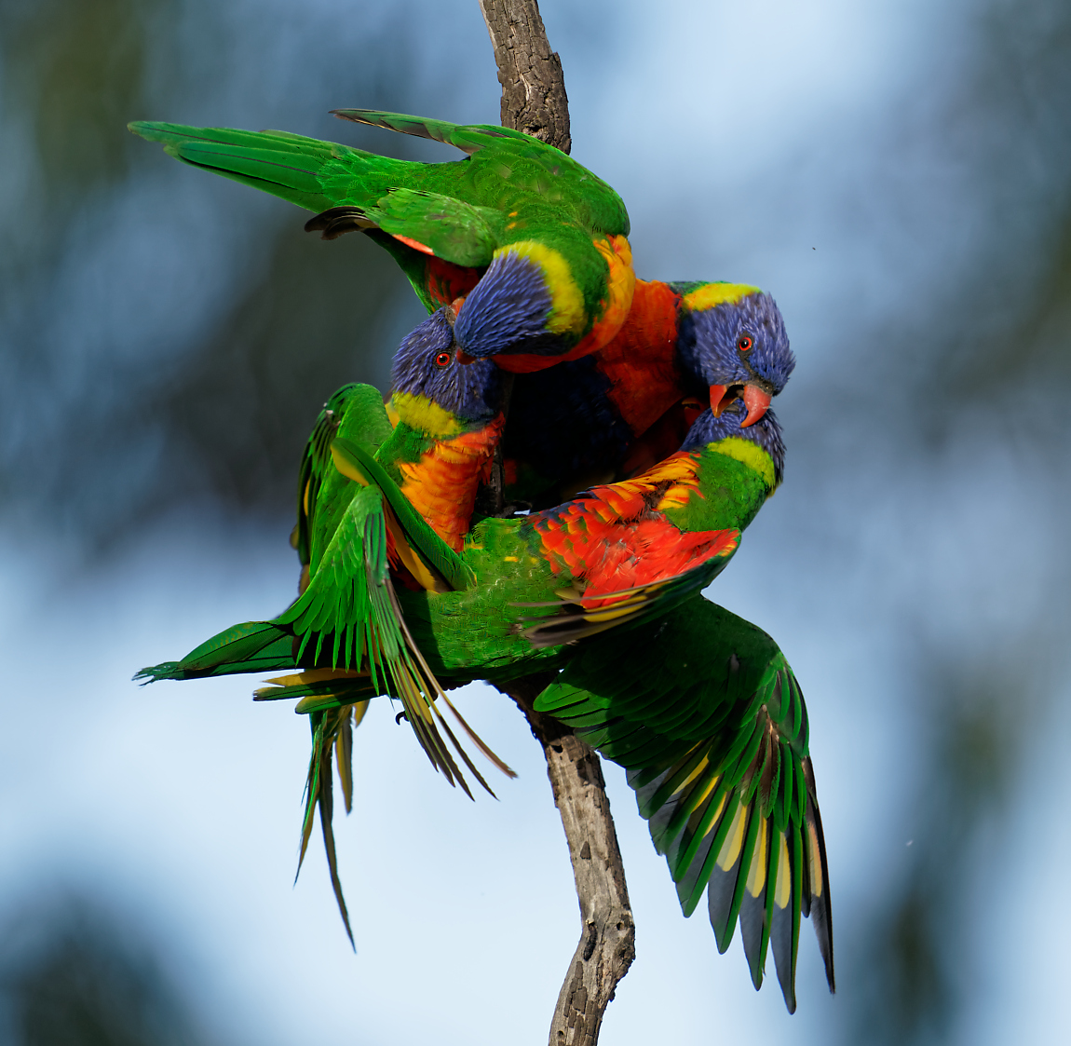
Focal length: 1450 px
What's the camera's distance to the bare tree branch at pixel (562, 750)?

Maybe 59.0cm.

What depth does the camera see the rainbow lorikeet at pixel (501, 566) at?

It's 50.7cm away.

